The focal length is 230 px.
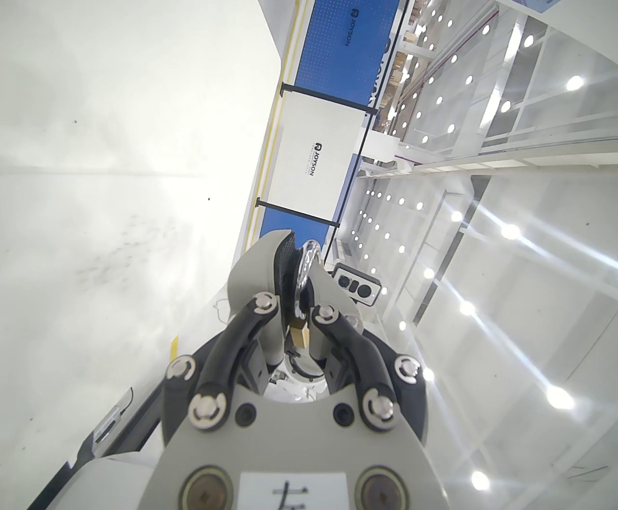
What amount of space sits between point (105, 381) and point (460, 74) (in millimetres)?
8017

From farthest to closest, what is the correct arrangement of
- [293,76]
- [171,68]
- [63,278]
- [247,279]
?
[293,76], [171,68], [63,278], [247,279]

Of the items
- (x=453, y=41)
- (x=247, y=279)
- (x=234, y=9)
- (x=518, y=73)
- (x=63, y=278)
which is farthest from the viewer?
(x=453, y=41)

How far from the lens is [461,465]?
13.194 feet

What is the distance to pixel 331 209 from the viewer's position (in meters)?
3.099

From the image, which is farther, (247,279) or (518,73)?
(518,73)

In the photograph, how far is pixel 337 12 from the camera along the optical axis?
7.294 feet

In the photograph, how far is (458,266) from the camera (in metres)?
5.107

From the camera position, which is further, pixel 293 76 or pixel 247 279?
pixel 293 76

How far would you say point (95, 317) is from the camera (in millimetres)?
222

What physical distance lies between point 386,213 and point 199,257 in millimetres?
7995

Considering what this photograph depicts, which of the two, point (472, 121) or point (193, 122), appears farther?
point (472, 121)

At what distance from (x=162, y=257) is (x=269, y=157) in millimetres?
2934

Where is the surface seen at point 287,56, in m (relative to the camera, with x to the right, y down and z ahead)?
(-0.148, -2.144, 2.402)

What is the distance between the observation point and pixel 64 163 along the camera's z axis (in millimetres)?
149

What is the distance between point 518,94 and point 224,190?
646.9 centimetres

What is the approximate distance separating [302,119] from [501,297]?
4719 millimetres

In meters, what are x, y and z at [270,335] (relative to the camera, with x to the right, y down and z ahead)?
(-0.012, 0.032, 0.092)

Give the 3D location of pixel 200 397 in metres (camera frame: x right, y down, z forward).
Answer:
(-0.027, 0.038, 0.060)

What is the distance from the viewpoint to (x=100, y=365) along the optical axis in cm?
25.1

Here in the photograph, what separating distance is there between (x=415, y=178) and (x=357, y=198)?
1899 mm

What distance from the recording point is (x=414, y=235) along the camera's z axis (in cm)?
635.7

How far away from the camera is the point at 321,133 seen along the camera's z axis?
271.5cm
